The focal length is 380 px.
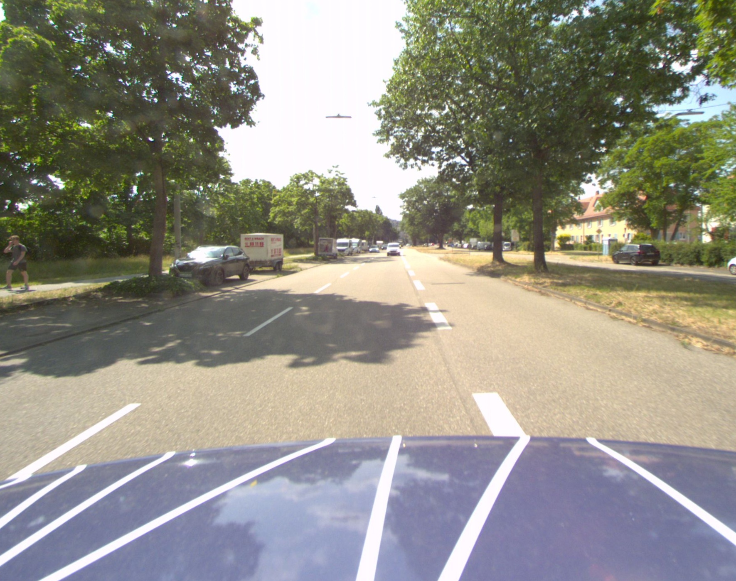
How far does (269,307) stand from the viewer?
435 inches

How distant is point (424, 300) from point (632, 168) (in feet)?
115

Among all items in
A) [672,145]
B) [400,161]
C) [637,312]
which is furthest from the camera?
[672,145]

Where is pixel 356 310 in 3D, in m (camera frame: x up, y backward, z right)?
(-0.48, -9.98, -0.25)

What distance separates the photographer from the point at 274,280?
63.9 ft

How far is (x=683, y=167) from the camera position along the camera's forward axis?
84.3 feet

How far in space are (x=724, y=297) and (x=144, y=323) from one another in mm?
14229

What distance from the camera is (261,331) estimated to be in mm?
7981

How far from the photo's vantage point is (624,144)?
34376mm

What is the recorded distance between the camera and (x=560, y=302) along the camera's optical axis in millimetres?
9597

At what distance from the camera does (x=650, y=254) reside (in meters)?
26.0

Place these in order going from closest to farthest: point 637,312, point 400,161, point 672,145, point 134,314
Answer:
point 637,312, point 134,314, point 400,161, point 672,145

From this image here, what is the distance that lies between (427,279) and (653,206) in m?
24.2

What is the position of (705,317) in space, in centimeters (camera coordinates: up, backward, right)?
(-51, -670, 635)

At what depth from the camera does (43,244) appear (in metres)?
29.7

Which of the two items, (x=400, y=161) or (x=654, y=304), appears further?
(x=400, y=161)

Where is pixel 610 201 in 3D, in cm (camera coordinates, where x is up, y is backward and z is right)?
(878, -3485, 2409)

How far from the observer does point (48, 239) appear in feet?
101

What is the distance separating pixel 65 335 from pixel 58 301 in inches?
160

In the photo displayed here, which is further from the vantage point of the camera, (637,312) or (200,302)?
(200,302)

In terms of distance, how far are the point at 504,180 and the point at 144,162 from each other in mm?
11810

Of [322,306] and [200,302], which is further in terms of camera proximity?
[200,302]

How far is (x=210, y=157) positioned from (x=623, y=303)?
1365 centimetres
